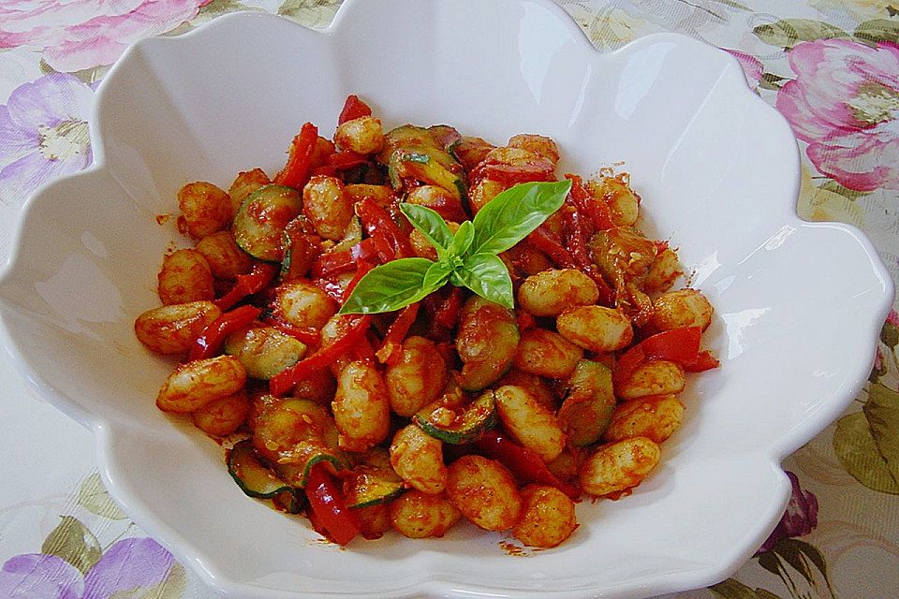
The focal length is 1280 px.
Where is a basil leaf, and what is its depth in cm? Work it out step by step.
Position in the image: (516, 214)
Endpoints: (469, 248), (568, 180)
Size in pixels = √((568 - 469)² + (248 - 180)²) = 120 px
Physical size ≈ 4.3 cm
Depth = focal length · physical size / size in pixels = 1280 · 4.3 / 120 = 45.9 cm
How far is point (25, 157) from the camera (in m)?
0.586
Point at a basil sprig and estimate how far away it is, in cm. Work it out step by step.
Position in the image: (460, 251)
Endpoints: (340, 313), (570, 187)
Size in pixels = √((570 - 340)² + (313 - 187)²) = 262 px
Physical size ≈ 9.3 cm
Depth = focal length · physical size / size in pixels = 1280 · 9.3 / 262 = 45.4 cm
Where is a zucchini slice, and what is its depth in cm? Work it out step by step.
Position in the image: (297, 438)
Endpoints: (259, 415), (344, 467)
Size in pixels = √((344 - 259)² + (467 - 415)²) = 100 px
Physical size ≈ 3.5 cm
Depth = focal length · physical size / size in pixels = 1280 · 3.5 / 100 = 44.8 cm
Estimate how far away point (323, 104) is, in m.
0.553
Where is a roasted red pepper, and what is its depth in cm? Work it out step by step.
Position in the image: (522, 462)
Endpoints: (478, 437), (579, 496)
Size in pixels = √((579 - 478)² + (496 - 437)²) = 117 px
Physical size ≈ 4.1 cm
Depth = focal length · physical size / size in pixels = 1280 · 4.1 / 117 = 44.9 cm
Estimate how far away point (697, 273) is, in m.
0.502
